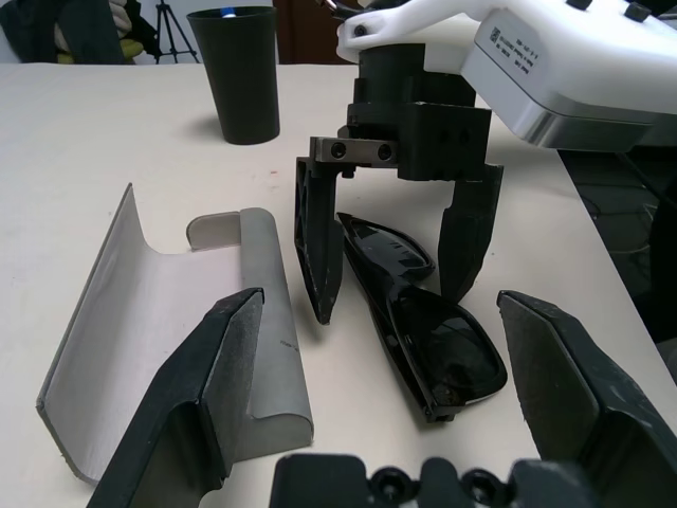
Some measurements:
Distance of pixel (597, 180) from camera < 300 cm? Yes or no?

yes

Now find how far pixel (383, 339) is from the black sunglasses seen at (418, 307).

Somewhere around 2.4 cm.

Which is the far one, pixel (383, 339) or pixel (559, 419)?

That's pixel (383, 339).

